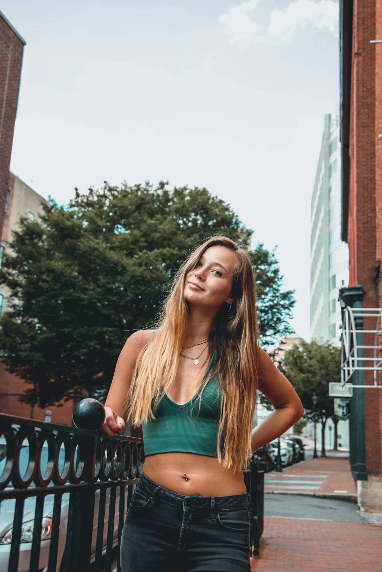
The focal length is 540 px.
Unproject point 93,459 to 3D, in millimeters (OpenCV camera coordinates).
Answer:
(-353, 632, 1956)

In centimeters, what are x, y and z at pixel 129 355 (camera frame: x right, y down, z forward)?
(-25, 28, 216)

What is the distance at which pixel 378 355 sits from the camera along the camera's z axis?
13067mm

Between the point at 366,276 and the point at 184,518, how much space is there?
45.2 ft

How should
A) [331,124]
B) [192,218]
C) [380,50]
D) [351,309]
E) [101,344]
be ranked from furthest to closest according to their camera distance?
[331,124] > [192,218] > [101,344] > [380,50] > [351,309]

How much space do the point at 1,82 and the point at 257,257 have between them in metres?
11.8

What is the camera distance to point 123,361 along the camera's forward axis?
215cm

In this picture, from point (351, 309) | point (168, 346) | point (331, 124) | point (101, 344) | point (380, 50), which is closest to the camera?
point (168, 346)

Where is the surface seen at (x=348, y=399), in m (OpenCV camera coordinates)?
(7.70, 5.58, 26.38)

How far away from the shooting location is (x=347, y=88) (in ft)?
64.2

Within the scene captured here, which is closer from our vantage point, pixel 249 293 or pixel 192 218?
pixel 249 293

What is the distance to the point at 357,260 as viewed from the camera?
1474 cm

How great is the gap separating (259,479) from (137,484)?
582 centimetres

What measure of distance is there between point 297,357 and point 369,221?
1067 inches

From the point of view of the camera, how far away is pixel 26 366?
21.5 meters

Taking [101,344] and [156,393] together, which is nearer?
[156,393]

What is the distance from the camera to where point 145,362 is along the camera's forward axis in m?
2.08

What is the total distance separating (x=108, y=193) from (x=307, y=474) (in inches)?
583

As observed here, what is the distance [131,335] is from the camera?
2.12 metres

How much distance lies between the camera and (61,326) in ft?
62.9

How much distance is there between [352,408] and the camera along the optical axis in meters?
20.6

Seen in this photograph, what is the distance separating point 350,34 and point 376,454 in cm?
1355

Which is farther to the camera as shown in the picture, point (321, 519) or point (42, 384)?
point (42, 384)
